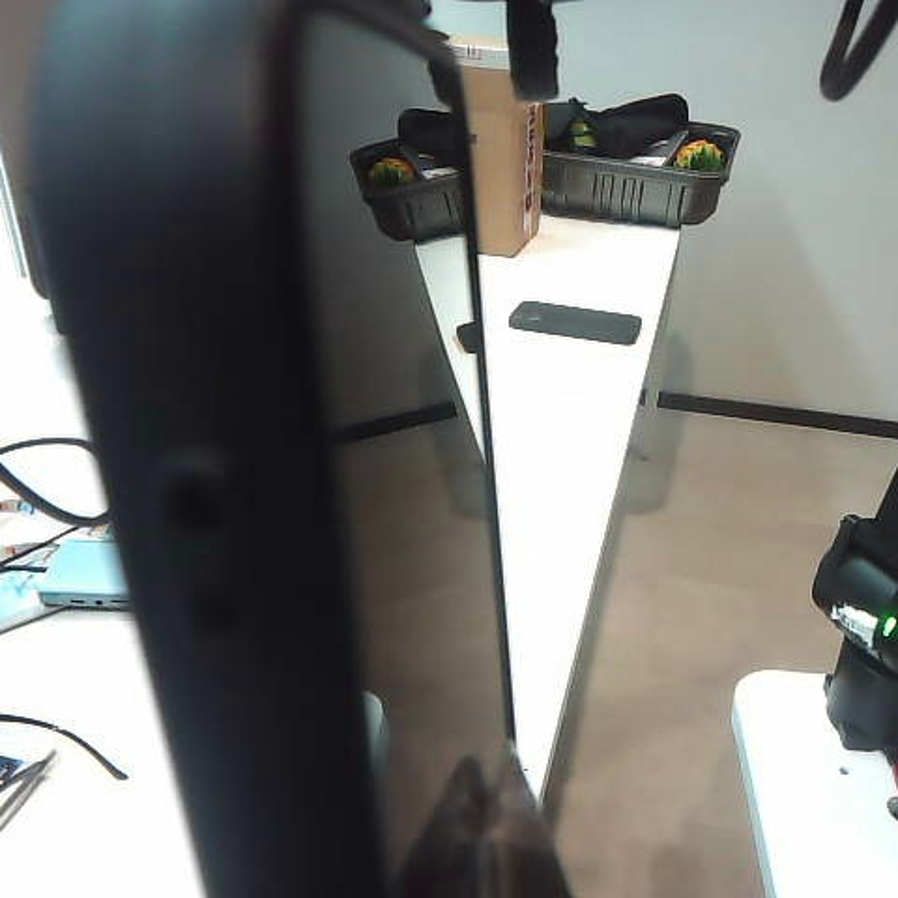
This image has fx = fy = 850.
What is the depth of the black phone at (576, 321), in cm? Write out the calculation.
Actual span ≈ 16.4 cm
Opposite edges: (512, 312), (638, 331)
Span in the image = sqrt((638 - 512)^2 + (331 - 312)^2) = 127 px
Distance = focal length * actual span / span in the image = 850 * 16.4 / 127 = 109.8 cm
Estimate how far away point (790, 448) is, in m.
2.343
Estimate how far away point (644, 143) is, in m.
1.679
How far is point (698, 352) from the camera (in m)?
2.289
